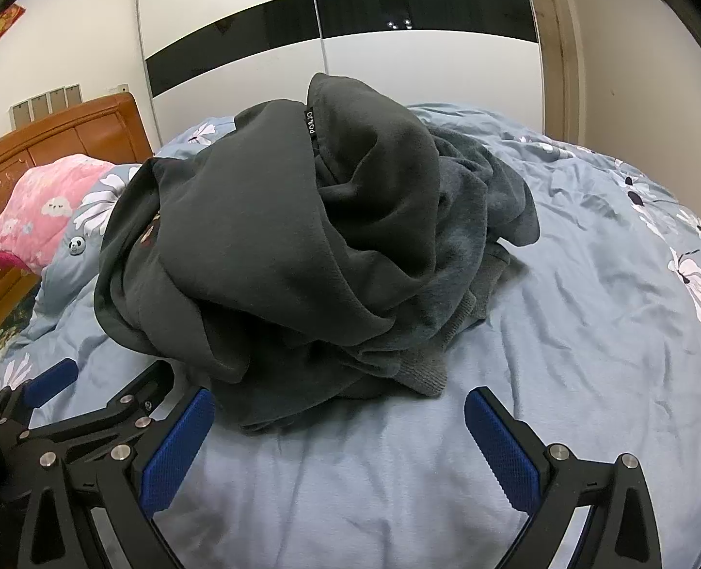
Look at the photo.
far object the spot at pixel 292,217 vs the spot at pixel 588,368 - the spot at pixel 588,368
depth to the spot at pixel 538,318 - 202 millimeters
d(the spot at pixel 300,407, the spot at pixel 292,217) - 103 millimeters
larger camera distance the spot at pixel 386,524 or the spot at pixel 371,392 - the spot at pixel 371,392
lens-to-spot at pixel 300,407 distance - 154 millimeters
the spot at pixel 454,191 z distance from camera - 137 millimeters
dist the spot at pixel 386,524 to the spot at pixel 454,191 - 171 millimeters
